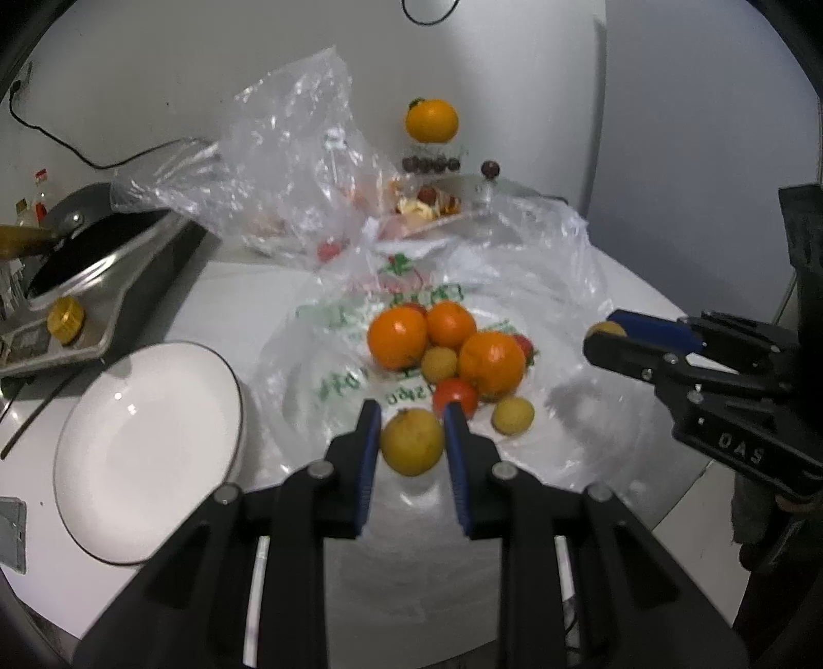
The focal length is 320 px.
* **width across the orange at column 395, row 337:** 4.1 centimetres
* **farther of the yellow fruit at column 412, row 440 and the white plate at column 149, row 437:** the white plate
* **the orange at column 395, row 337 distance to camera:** 20.9 centimetres
